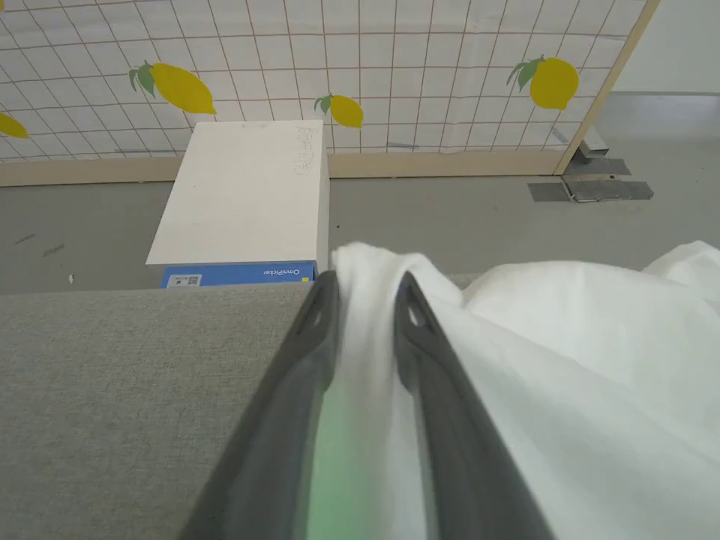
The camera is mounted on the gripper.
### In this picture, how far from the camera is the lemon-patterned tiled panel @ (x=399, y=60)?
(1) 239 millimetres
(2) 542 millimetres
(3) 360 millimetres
2

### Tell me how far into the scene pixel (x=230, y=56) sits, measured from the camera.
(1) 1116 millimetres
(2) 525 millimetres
2

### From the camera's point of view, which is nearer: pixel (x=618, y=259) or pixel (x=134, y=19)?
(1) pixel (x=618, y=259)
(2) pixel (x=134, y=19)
2

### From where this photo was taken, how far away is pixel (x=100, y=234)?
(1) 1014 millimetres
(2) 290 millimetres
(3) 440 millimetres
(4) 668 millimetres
4

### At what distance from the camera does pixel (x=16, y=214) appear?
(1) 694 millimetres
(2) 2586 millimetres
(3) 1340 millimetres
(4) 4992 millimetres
1

